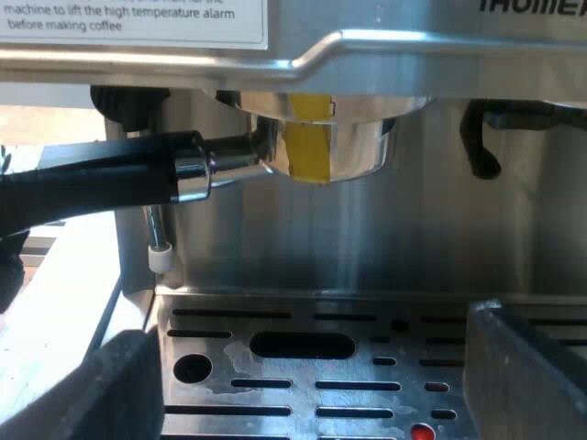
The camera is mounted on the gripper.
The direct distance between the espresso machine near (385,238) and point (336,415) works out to 4.0 in.
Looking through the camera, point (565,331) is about 12.4 in away.
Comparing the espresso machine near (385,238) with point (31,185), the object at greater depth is the espresso machine near (385,238).
